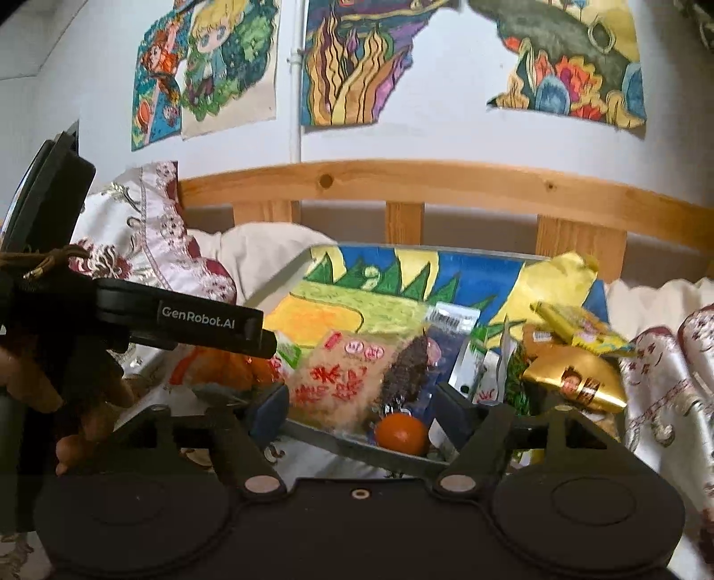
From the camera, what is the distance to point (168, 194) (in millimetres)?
503

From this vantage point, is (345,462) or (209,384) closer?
(345,462)

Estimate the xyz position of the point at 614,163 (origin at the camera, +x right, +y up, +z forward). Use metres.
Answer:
(0.341, 0.195, 0.321)

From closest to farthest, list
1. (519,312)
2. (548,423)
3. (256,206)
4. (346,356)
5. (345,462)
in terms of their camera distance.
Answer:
(548,423) < (345,462) < (346,356) < (519,312) < (256,206)

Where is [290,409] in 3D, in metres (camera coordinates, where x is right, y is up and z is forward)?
(-0.051, -0.074, 0.231)

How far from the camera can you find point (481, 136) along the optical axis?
38.8 cm

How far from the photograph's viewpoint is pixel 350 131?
455 millimetres

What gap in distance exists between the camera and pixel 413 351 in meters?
0.263

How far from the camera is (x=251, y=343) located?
151 mm

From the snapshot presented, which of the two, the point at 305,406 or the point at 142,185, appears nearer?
the point at 305,406

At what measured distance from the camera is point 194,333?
0.137m

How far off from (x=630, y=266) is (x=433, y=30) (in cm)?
41.8

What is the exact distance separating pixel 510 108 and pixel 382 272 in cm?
28.9

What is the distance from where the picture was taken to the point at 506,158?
38.6 cm

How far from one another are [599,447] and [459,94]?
1.512 feet

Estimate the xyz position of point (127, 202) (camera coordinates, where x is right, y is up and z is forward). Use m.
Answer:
(-0.359, 0.163, 0.405)

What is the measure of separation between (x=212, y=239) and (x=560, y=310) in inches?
17.73

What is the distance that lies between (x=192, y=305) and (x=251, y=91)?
21.03 inches

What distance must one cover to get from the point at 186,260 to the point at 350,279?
22.1 centimetres

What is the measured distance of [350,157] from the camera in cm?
47.1

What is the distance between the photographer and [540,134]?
0.355 m

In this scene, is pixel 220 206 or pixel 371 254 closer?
pixel 371 254

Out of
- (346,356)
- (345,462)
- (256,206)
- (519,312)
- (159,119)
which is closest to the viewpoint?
(345,462)
